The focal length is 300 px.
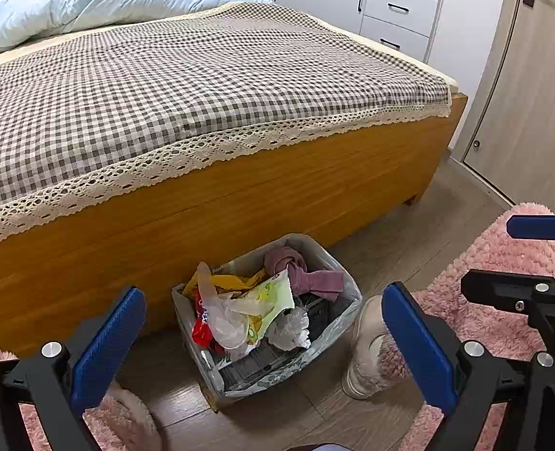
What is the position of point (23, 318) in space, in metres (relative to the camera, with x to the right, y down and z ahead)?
(-0.349, 0.139, 0.285)

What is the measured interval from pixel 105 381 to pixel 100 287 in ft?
1.11

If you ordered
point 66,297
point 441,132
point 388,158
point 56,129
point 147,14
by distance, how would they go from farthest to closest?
1. point 147,14
2. point 441,132
3. point 388,158
4. point 66,297
5. point 56,129

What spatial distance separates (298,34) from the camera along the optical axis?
2.331ft

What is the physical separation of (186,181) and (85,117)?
0.14 meters

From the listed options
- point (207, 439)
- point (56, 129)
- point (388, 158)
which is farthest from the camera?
point (388, 158)

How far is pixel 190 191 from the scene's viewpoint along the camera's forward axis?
1.113 ft

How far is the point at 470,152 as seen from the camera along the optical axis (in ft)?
3.79

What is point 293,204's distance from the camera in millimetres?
491

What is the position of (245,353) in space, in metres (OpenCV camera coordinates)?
(-0.043, 0.184, 0.395)

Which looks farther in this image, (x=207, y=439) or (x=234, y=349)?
(x=207, y=439)

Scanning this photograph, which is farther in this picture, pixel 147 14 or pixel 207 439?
pixel 147 14

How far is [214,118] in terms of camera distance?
0.31m

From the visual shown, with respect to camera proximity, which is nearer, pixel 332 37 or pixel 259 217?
pixel 259 217

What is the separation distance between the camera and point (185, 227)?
14.71 inches

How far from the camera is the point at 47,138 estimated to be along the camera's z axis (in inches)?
9.25

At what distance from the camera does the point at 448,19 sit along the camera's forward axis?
3.053 feet

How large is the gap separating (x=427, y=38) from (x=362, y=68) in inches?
36.07

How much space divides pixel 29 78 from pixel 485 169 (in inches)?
64.98

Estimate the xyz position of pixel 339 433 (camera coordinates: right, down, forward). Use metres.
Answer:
(0.127, 0.415, 0.477)

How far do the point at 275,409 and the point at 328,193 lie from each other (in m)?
0.43

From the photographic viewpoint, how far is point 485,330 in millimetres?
249

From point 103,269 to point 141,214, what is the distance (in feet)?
0.32
